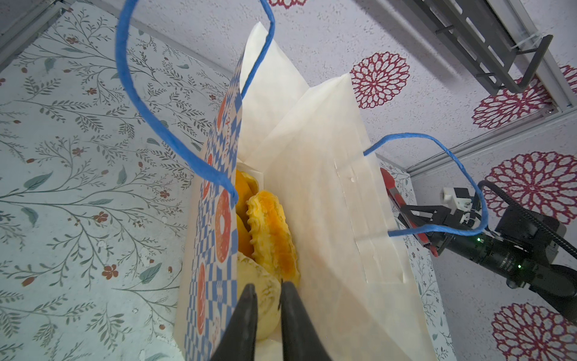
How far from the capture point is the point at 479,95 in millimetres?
570

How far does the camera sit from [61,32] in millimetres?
369

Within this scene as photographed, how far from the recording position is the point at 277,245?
28.3 centimetres

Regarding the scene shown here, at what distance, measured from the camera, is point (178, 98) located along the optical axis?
1.436ft

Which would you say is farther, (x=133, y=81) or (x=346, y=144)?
(x=133, y=81)

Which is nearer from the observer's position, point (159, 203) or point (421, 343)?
point (421, 343)

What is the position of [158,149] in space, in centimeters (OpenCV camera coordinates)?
(-21.1, -5.1, 37.7)

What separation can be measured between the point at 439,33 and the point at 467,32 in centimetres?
4.0

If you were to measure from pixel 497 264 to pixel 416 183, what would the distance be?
0.536 m

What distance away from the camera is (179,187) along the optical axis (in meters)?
0.372

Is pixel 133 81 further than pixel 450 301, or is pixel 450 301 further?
pixel 450 301

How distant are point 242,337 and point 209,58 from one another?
611 millimetres

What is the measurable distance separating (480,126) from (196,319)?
0.940m

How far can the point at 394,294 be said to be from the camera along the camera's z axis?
17.0 centimetres

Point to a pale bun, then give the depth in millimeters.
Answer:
[265, 300], 209 millimeters

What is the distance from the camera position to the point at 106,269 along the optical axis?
28.4 centimetres

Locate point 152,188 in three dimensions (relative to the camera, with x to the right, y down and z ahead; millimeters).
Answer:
(-205, 16, 349)

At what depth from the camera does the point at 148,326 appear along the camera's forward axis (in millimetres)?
283
